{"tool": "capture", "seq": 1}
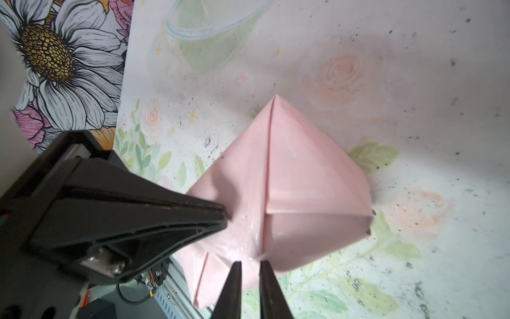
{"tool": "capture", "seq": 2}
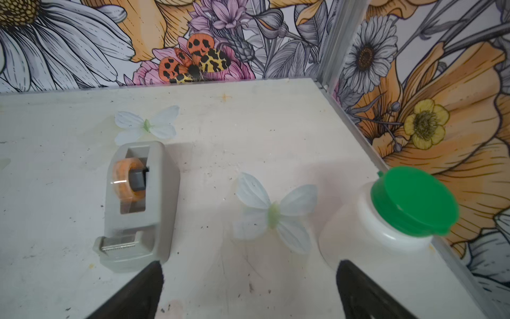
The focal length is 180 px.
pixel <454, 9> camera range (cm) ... 21.7
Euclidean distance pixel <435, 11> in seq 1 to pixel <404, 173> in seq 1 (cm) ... 13.6
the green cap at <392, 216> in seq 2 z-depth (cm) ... 10.8
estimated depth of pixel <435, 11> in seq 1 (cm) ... 15.8
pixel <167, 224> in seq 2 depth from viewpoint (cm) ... 17.9
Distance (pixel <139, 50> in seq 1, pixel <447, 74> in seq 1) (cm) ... 55.2
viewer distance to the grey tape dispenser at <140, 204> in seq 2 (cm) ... 17.0
